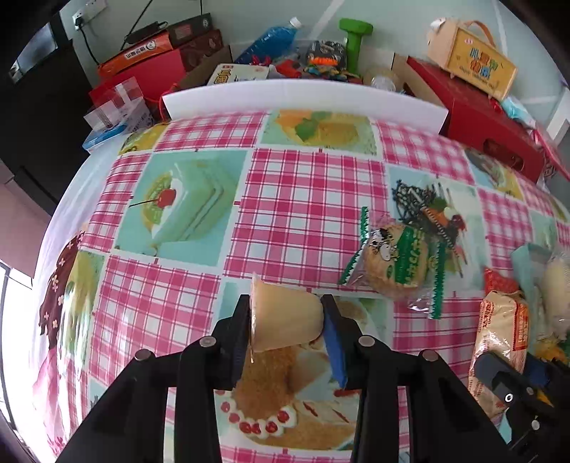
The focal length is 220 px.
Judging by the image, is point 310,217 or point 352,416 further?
point 310,217

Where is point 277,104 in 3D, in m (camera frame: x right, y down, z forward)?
(-0.008, -0.175, 0.233)

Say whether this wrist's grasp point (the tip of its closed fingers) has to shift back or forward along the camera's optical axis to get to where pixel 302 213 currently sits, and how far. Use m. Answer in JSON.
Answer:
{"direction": "forward", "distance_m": 0.036}

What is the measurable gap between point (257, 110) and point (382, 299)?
0.777 feet

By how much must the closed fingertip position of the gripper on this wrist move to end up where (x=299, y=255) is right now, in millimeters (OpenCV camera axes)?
(11, -27, 23)

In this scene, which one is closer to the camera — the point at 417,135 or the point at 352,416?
the point at 352,416

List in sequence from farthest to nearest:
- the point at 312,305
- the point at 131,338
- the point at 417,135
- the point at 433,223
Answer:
the point at 417,135, the point at 433,223, the point at 131,338, the point at 312,305

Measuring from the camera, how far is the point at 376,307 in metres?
0.136

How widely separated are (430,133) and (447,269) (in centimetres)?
17.5

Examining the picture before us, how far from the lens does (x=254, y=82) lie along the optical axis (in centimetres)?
21.3

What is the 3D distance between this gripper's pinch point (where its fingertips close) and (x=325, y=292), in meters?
0.031

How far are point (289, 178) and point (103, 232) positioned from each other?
7.69 inches

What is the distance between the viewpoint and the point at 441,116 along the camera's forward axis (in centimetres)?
19.6

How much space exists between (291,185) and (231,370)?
14.6 cm

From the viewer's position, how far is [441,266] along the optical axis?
0.132m

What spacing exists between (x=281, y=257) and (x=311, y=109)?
0.196 meters

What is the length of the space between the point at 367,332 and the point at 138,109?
51.2 centimetres

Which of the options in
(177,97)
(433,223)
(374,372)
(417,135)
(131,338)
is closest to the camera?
(374,372)

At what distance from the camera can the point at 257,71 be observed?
293 millimetres

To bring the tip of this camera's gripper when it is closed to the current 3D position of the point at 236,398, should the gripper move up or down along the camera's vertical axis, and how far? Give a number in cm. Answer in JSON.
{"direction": "down", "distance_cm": 6.4}

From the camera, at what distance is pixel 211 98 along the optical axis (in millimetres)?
233

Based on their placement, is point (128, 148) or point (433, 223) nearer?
point (433, 223)

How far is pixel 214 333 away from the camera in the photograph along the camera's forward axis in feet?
0.277

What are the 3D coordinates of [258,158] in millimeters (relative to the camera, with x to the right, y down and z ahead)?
(-23, -79, 188)

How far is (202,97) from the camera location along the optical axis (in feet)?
0.766

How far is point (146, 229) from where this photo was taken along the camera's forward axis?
0.550ft

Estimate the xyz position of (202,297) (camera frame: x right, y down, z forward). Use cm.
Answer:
(-5.8, 3.7, 14.4)
